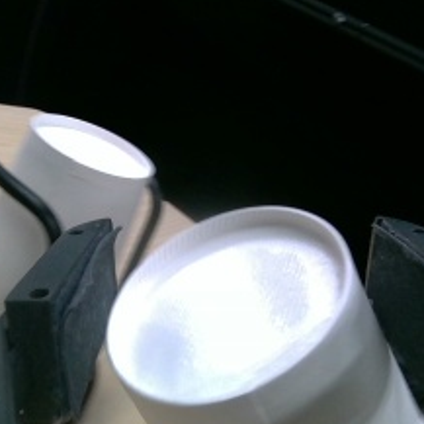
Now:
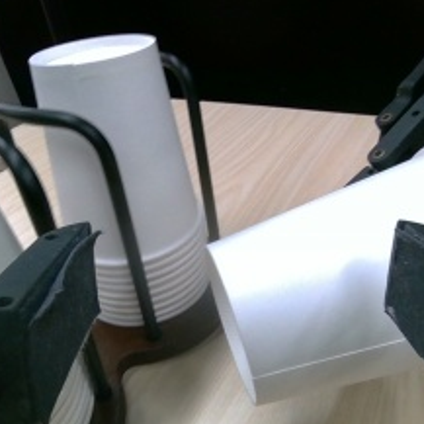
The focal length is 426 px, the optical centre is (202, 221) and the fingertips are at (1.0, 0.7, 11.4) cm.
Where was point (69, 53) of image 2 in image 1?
[72, 137]
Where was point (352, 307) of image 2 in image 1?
out of view
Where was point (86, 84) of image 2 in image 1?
[74, 182]
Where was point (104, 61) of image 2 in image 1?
[102, 173]
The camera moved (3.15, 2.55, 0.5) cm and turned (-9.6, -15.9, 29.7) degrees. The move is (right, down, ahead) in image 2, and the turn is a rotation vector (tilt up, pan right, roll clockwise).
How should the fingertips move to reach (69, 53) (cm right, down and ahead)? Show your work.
Match in image 1: (72, 137)
Lens distortion: small
With the camera's turn undone = (72, 137) rotated by (9.6, 15.9, -29.7) degrees = (145, 115)
Disparity in x = 145 − 69 = 76 px
Pixels from centre = 145 − 202 = -57 px
Depth = (focal length × move right − pixels from centre × move ahead) ÷ disparity = (426 × 3.15 − (-57) × 0.5) ÷ 76 = (1341.9 − (-28.5)) ÷ 76 = 1370.4 ÷ 76 = 18.0 cm
Right of the camera = (x − centre x) × depth ÷ focal length = (69 − 202) × 18.0 ÷ 426 = -5.6 cm
Down from the camera = (y − centre y) × depth ÷ focal length = (53 − 221) × 18.0 ÷ 426 = -7.1 cm
From the fingertips = (right, down, depth) − fingertips = (-5.6, -7.1, 18.0) − (1.0, 0.7, 11.4) = (-6.6, -7.8, 6.6) cm
If I closed now, would that point be between the fingertips? no
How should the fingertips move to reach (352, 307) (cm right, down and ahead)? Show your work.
Match in image 1: out of view, so can't triangulate
Estimated depth ≈ 11.8 cm
Right of the camera = (x − centre x) × depth ÷ focal length = (352 − 202) × 11.8 ÷ 426 = 4.2 cm
Down from the camera = (y − centre y) × depth ÷ focal length = (307 − 221) × 11.8 ÷ 426 = 2.4 cm
From the fingertips = (right, down, depth) − fingertips = (4.2, 2.4, 11.8) − (1.0, 0.7, 11.4) = (3.2, 1.7, 0.4) cm
If I closed now, would that point be between the fingertips? maybe
